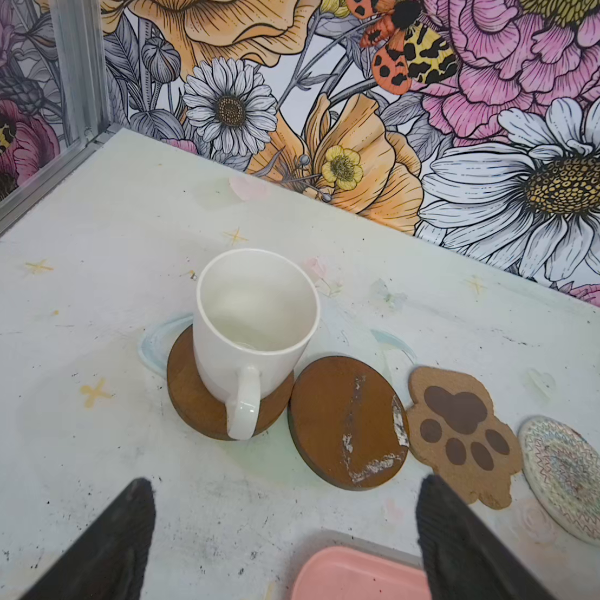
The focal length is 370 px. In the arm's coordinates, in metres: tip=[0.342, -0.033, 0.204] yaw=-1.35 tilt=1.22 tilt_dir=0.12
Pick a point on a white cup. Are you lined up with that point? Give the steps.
White cup: at (234, 307)
Spot straight below the gripper: (206, 591)
Error right in the image ≈ -0.009 m, after correcting for the viewing angle (in raw pixels, the point is right of the landing spot)
Error up in the image ≈ 0.160 m
Image right, in the arm's axes = (cos(yaw), sin(yaw)) = (cos(-1.35), sin(-1.35)) = (0.219, -0.976)
Image up, in the arm's axes = (-sin(yaw), cos(yaw)) = (0.976, 0.219)
Move = error right · image right + error up · image up = -0.009 · (0.219, -0.976) + 0.160 · (0.976, 0.219) = (0.154, 0.044) m
New position = tip + move = (0.342, -0.033) + (0.154, 0.044) = (0.496, 0.011) m
Length of the move = √(0.154² + 0.044²) = 0.160 m
Lined up (within 0.02 m)? 0.160 ≥ 0.02, so no
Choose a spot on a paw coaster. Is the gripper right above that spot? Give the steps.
Paw coaster: at (461, 440)
Spot straight below the gripper: (206, 591)
Error right in the image ≈ 0.217 m
Error up in the image ≈ 0.106 m
Image right, in the arm's axes = (cos(yaw), sin(yaw)) = (cos(-1.35), sin(-1.35)) = (0.219, -0.976)
Image up, in the arm's axes = (-sin(yaw), cos(yaw)) = (0.976, 0.219)
Move = error right · image right + error up · image up = 0.217 · (0.219, -0.976) + 0.106 · (0.976, 0.219) = (0.151, -0.189) m
New position = tip + move = (0.342, -0.033) + (0.151, -0.189) = (0.493, -0.222) m
Length of the move = √(0.151² + (-0.189)²) = 0.242 m
Lined up (within 0.02 m)? 0.242 ≥ 0.02, so no
